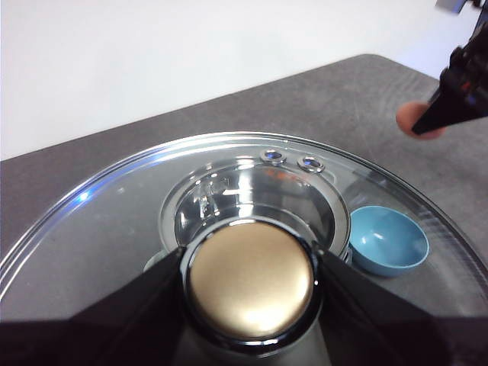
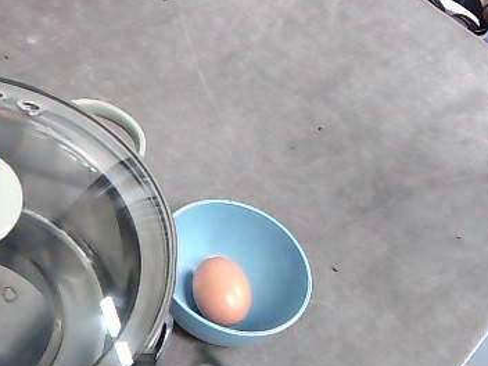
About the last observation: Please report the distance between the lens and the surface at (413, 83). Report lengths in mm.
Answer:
Approximately 796 millimetres.
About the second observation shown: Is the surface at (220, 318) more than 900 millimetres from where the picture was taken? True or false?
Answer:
False.
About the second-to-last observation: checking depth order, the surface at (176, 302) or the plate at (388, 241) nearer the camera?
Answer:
That's the surface at (176, 302).
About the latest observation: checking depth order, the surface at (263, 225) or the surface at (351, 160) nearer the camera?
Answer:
The surface at (263, 225).
